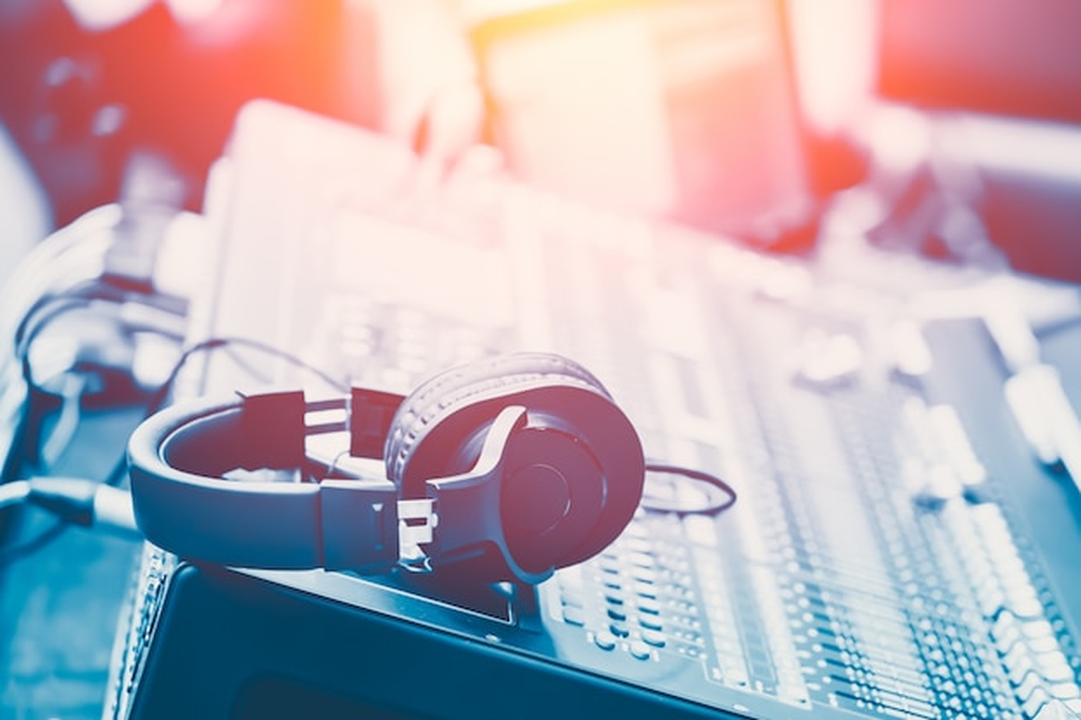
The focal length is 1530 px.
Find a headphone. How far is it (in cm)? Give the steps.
Position in the image: (434, 492)
Endpoints: (133, 487), (641, 461)
Apparent size = √((641 - 133)² + (487 - 461)²) = 509 px
Physical size ≈ 18.7 cm
Depth = focal length · physical size / apparent size = 1530 · 18.7 / 509 = 56.2 cm
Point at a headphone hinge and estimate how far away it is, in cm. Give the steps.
Position in the image: (360, 525)
Endpoints: (353, 480), (366, 572)
Apparent size = √((366 - 353)² + (572 - 480)²) = 93 px
Physical size ≈ 3.2 cm
Depth = focal length · physical size / apparent size = 1530 · 3.2 / 93 = 52.6 cm
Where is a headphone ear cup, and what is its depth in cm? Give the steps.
Position in the image: (543, 467)
Endpoints: (408, 397), (636, 505)
Apparent size = √((636 - 408)² + (505 - 397)²) = 252 px
Physical size ≈ 9.4 cm
Depth = focal length · physical size / apparent size = 1530 · 9.4 / 252 = 57.1 cm
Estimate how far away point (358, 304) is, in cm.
75.2
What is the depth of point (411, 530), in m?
0.542
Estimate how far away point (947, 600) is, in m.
0.690
